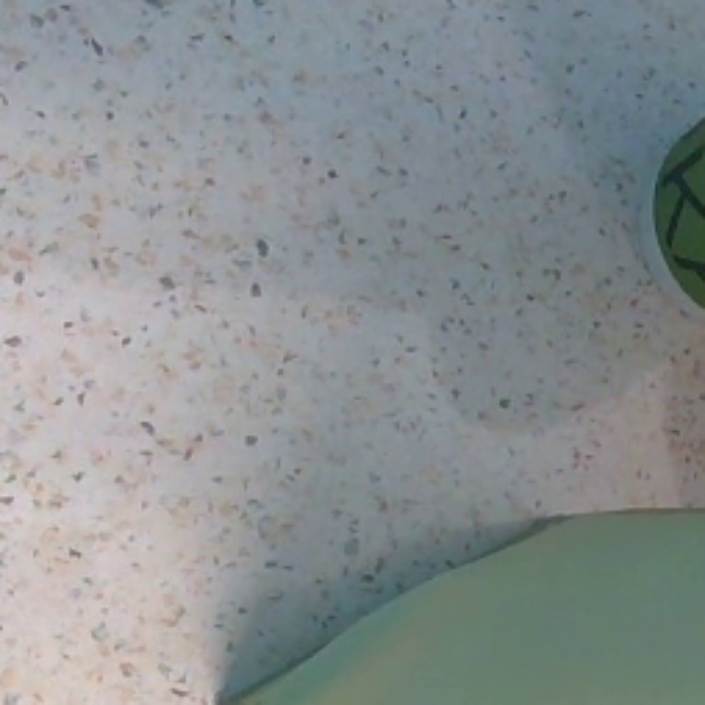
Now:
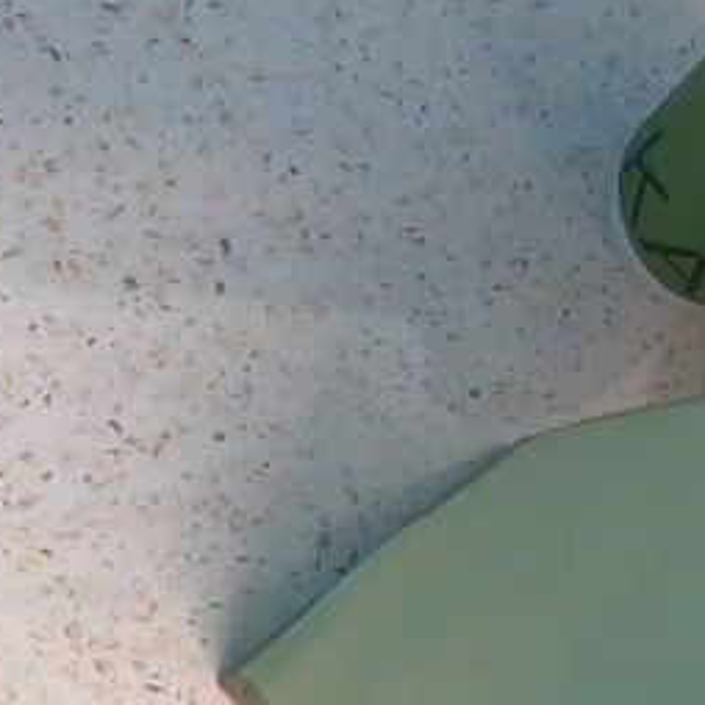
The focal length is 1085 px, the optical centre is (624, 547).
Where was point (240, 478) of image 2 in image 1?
[270, 483]
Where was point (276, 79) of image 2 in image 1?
[317, 80]
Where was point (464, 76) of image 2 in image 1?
[503, 84]
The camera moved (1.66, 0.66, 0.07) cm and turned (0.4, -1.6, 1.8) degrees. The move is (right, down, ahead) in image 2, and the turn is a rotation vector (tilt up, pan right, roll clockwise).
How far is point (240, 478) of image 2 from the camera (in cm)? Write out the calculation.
In image 1: (270, 483)
Lens distortion: small
Corrected for the turn = (270, 483) rotated by (-0.4, 1.6, -1.8) degrees = (302, 502)
Parallax in x = 302 - 240 = 62 px
Pixels from centre = 302 - 624 = -322 px
Depth = (focal length · move right - pixels from centre · move ahead) / parallax = (1085 · 1.66 - (-322) · 0.07) / 62 = (1801.1 - (-22.54)) / 62 = 1823.64 / 62 = 29.4 cm
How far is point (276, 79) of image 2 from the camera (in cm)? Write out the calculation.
In image 1: (317, 80)
Lens distortion: small
Corrected for the turn = (317, 80) rotated by (-0.4, 1.6, -1.8) degrees = (336, 102)
Parallax in x = 336 - 276 = 60 px
Pixels from centre = 336 - 624 = -288 px
Depth = (focal length · move right - pixels from centre · move ahead) / parallax = (1085 · 1.66 - (-288) · 0.07) / 60 = (1801.1 - (-20.16)) / 60 = 1821.26 / 60 = 30.4 cm
